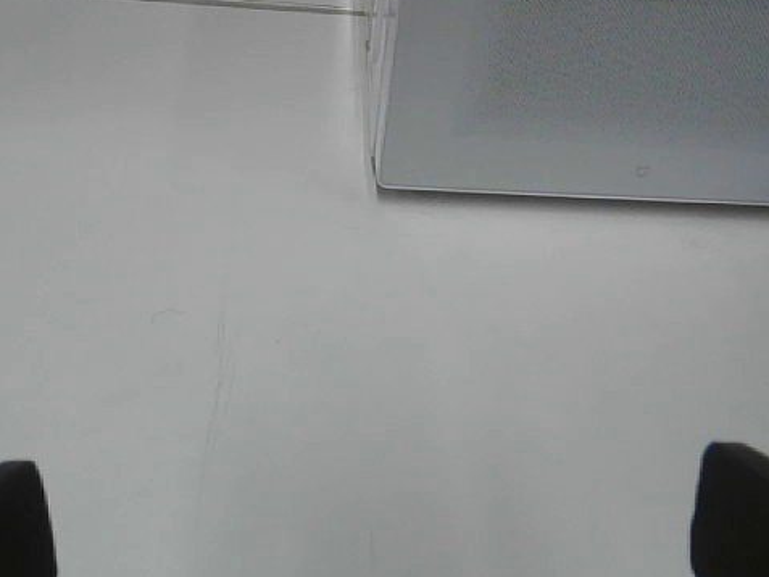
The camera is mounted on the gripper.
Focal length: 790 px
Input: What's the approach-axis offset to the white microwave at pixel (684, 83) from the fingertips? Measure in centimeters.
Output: 39.1 centimeters ahead.
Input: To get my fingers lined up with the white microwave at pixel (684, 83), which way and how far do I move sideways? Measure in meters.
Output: About 0.185 meters to the right, I think.
